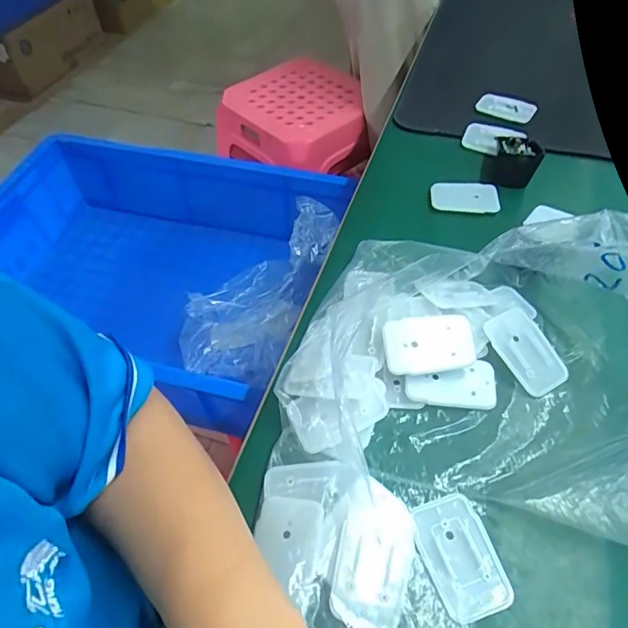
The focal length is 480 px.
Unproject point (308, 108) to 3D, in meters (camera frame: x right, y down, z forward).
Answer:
(-0.013, -0.452, 1.056)

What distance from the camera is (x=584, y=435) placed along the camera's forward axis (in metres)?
0.347

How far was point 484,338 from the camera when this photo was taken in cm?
39.1

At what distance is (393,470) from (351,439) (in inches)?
1.42

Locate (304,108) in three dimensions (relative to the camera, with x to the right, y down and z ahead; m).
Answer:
(-0.021, -0.451, 1.055)

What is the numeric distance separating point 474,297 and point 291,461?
205mm

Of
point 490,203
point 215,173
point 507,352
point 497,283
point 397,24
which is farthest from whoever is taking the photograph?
point 397,24

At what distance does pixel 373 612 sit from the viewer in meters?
0.280

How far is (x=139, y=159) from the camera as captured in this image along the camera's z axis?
78.6 cm

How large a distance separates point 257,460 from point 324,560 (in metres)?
0.082

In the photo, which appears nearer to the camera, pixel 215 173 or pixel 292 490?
pixel 292 490

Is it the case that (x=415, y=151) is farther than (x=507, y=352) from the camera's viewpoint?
Yes

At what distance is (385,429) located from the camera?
0.359m

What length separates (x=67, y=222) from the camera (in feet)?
2.897

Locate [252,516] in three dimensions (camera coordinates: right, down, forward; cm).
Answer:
(-4.1, 13.5, 32.1)

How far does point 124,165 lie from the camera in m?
0.811

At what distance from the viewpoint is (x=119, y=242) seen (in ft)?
2.838

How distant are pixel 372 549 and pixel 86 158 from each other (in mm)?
782

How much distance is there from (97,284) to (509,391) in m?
0.709

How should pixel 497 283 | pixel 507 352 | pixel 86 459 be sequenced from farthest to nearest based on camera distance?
1. pixel 497 283
2. pixel 507 352
3. pixel 86 459

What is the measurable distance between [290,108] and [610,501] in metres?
0.959

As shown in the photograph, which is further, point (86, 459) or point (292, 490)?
point (292, 490)

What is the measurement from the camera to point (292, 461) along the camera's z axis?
0.344 meters
